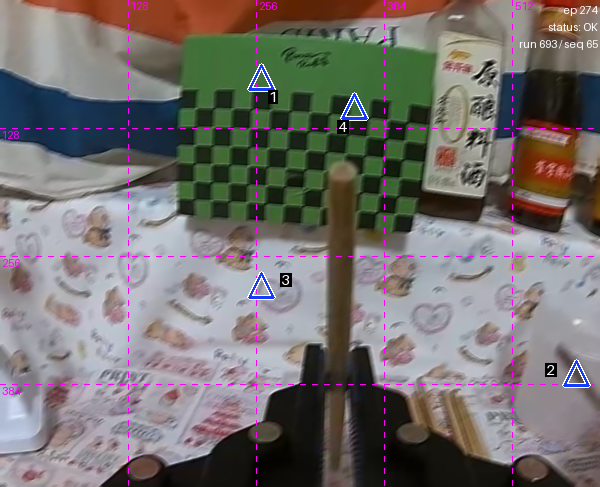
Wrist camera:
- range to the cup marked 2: 0.218 m
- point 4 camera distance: 0.247 m
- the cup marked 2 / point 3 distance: 0.256 m
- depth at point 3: 0.315 m
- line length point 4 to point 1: 0.065 m
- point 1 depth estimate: 0.244 m
